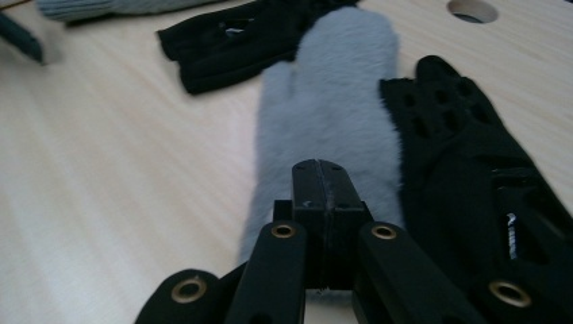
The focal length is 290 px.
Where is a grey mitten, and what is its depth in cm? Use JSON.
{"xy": [331, 115], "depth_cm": 19.4}
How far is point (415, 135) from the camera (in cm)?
18.7
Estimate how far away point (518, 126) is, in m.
0.21
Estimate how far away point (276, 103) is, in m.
0.21
